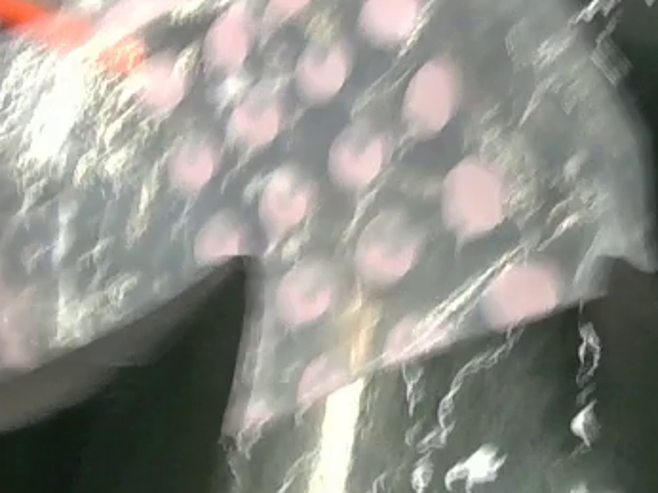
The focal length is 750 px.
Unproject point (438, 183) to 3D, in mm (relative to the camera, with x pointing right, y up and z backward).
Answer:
(48, 27, -321)

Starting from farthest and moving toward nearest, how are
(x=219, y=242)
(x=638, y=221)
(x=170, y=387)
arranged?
(x=219, y=242)
(x=638, y=221)
(x=170, y=387)

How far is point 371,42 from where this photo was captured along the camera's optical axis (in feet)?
1.092

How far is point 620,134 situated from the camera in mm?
291

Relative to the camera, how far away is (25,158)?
0.406 m

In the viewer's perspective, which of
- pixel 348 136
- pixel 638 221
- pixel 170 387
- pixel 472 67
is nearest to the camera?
pixel 170 387

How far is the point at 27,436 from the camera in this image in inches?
2.93

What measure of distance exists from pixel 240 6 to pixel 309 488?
0.738 feet

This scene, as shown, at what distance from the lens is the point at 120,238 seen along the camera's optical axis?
1.258 ft

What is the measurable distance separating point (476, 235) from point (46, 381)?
241 mm

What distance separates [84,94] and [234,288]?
0.284 m

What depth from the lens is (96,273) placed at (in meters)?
0.389

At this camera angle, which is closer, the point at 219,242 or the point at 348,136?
the point at 348,136

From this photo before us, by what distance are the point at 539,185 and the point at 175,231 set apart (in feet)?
0.573

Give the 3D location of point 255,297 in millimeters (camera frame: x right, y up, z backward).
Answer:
(-33, -23, -355)

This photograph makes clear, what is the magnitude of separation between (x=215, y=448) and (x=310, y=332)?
8.34 inches

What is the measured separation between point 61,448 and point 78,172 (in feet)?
1.092

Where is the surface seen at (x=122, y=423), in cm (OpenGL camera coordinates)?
(-2.4, -2.1, -9.5)

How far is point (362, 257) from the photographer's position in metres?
0.334

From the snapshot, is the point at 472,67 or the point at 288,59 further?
the point at 288,59

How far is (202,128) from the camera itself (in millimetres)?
366

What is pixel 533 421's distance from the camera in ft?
1.003

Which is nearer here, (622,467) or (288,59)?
(622,467)
